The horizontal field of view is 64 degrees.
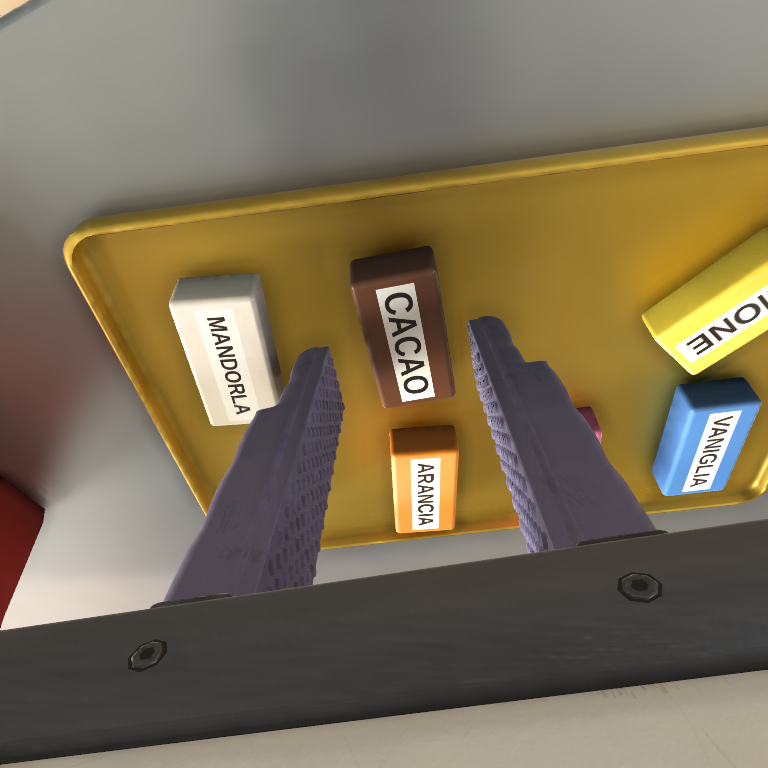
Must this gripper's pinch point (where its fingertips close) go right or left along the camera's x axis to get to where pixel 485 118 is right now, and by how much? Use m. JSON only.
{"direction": "right", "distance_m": 0.023}

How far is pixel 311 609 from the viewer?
7.5 cm

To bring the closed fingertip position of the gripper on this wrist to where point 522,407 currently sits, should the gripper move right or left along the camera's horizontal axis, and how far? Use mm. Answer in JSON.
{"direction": "right", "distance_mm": 24}

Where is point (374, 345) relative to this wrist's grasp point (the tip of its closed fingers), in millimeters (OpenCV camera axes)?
(-10, -7, -1)

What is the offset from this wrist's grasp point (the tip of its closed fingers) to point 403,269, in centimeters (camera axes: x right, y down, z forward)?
(-0.1, -3.0, -1.7)

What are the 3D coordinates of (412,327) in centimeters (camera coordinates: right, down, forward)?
(0.9, -1.9, 20.3)

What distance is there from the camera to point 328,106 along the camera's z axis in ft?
0.566

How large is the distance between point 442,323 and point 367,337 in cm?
2.6

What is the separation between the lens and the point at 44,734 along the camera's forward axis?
66 millimetres

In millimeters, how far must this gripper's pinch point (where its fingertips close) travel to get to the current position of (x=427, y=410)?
51

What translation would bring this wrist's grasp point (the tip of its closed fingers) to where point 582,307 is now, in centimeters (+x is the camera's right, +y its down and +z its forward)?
(6.6, -2.1, 1.4)

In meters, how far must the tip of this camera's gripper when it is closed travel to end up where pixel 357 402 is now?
0.047

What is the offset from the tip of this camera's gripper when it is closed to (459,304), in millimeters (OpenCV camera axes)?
(20, -22, 10)

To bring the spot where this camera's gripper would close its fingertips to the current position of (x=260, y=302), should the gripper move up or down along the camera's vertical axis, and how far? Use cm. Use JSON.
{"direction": "up", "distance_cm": 2.0}

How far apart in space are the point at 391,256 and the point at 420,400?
5.7 centimetres

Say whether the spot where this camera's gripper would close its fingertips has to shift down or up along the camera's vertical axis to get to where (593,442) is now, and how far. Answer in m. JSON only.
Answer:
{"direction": "down", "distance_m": 0.018}

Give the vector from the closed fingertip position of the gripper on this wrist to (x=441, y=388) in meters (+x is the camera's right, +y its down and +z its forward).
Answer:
(0.014, 0.008, 0.015)

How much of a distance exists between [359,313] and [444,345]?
0.106 ft

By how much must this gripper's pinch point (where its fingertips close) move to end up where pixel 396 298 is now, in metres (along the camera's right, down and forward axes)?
(-0.003, -0.021, -0.014)

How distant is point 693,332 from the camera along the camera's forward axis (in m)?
0.210
